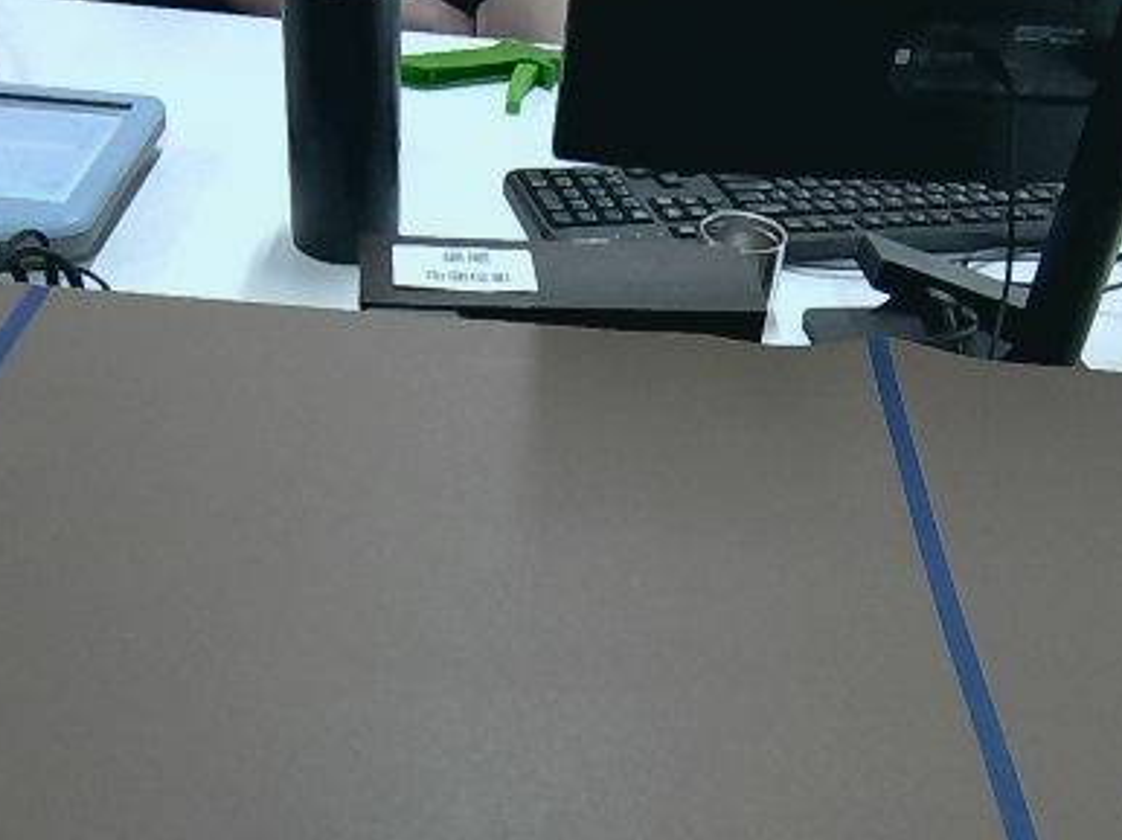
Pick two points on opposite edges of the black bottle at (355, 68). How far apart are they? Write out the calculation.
True size ≈ 6.4 cm
Edge pixels: (286, 68), (396, 68)
Apparent size = 396 − 286 = 110 px
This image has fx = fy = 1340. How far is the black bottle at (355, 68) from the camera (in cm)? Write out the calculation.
Distance = focal length × true size ÷ apparent size = 1340 × 6.4 ÷ 110 = 78.0 cm
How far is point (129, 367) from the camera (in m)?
0.576
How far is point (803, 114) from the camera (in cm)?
70.7
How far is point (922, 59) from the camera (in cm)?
69.7
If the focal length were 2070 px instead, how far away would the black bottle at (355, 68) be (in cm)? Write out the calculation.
Distance = focal length × true size ÷ apparent size = 2070 × 6.4 ÷ 110 = 120.4 cm
